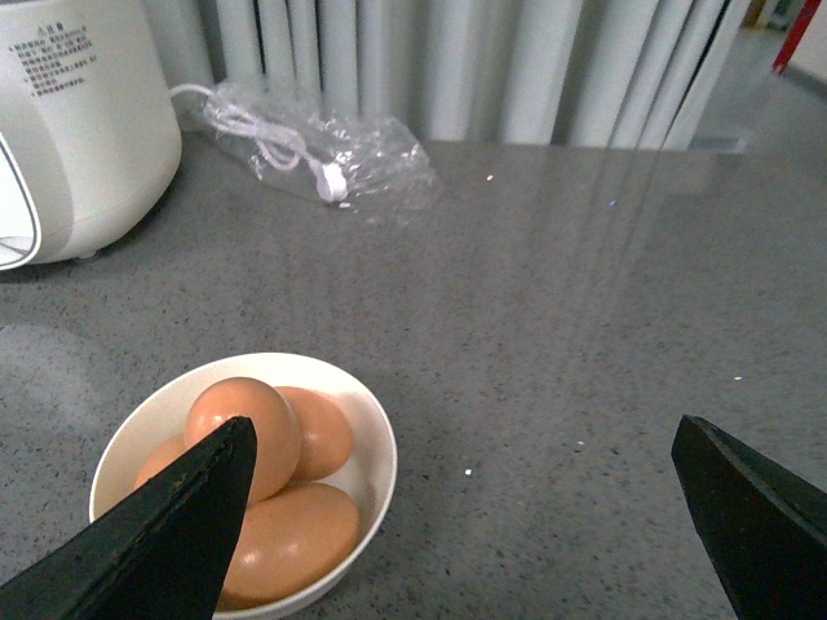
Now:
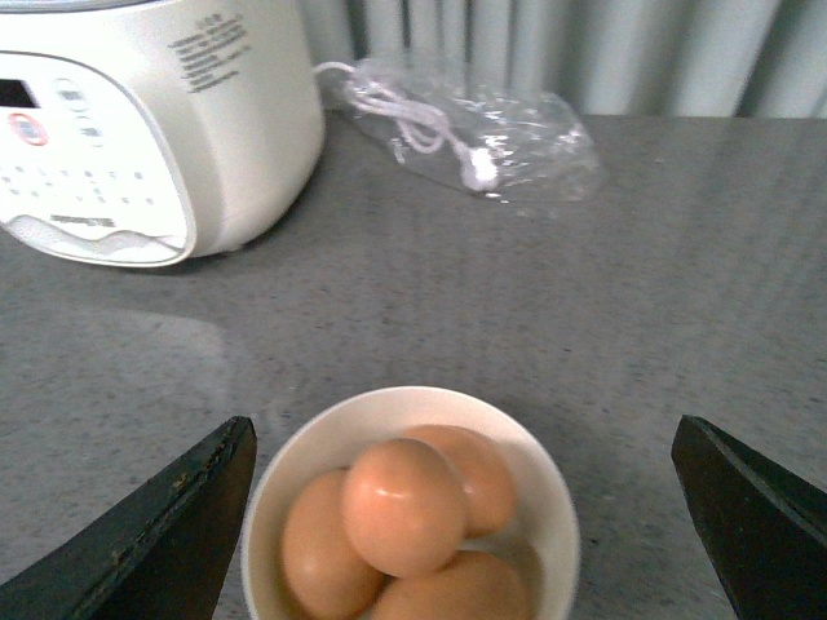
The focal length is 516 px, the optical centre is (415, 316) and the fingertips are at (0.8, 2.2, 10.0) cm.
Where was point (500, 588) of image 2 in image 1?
[332, 505]
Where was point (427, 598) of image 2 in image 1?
[265, 518]
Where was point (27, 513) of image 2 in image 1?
out of view
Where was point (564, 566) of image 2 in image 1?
[387, 482]
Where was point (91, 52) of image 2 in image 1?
out of view
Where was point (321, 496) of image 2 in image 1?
[168, 452]
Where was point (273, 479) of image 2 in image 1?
[120, 442]
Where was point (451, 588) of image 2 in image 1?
[287, 507]
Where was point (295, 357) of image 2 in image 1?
[152, 349]
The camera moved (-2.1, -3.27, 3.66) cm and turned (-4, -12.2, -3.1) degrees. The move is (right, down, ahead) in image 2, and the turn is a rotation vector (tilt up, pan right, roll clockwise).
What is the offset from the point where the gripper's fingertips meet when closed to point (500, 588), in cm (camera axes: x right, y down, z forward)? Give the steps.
In image 1: (332, 505)
Lens distortion: small
Without the rotation = (332, 505) rotated by (4, 12.2, 3.1) degrees = (434, 461)
Disparity in y = 461 − 588 = -127 px
Pixels from centre = 461 − 316 = 145 px
Depth = (focal length × move down − pixels from centre × move ahead) / disparity = (516 × (-3.27) − 145 × 3.66) / (-127) = (-1687.32 − 530.7) / (-127) = -2218.02 / (-127) = 17.5 cm
Right of the camera = (x − centre x) × depth / focal length = (500 − 415) × 17.5 / 516 = 2.9 cm
Down from the camera = (y − centre y) × depth / focal length = (588 − 316) × 17.5 / 516 = 9.2 cm
Offset = (right, down, depth) − fingertips = (2.9, 9.2, 17.5) − (0.8, 2.2, 10.0) = (2.1, 7.0, 7.5) cm
Is that point where the fingertips would close? no
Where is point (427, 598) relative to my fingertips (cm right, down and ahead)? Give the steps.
In image 1: (265, 518)
Lens distortion: small
Without the rotation = (265, 518) rotated by (4, 12.2, 3.1) degrees = (372, 466)
Disparity in y = 466 − 598 = -132 px
Pixels from centre = 466 − 316 = 150 px
Depth = (focal length × move down − pixels from centre × move ahead) / disparity = (516 × (-3.27) − 150 × 3.66) / (-132) = (-1687.32 − 549) / (-132) = -2236.32 / (-132) = 16.9 cm
Right of the camera = (x − centre x) × depth / focal length = (427 − 415) × 16.9 / 516 = 0.4 cm
Down from the camera = (y − centre y) × depth / focal length = (598 − 316) × 16.9 / 516 = 9.2 cm
Offset = (right, down, depth) − fingertips = (0.4, 9.2, 16.9) − (0.8, 2.2, 10.0) = (-0.4, 7.0, 6.9) cm
Is that point where the fingertips would close? no
